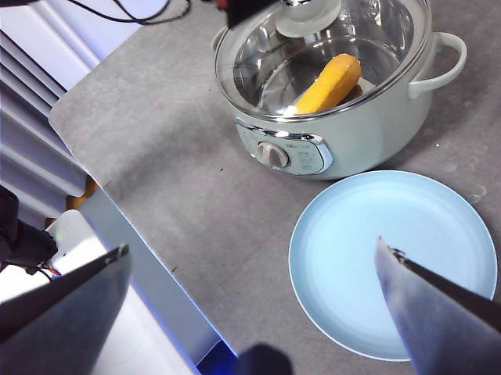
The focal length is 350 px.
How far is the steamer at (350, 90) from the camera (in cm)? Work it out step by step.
Real span ≈ 22.4 cm
Endpoints: (220, 90), (434, 90)
Span in the image = 434 - 220 = 214 px
Distance = focal length × real span / span in the image = 350 × 22.4 / 214 = 36.6 cm
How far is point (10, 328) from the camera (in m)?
0.073
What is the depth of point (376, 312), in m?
0.360
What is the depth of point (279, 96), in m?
0.494
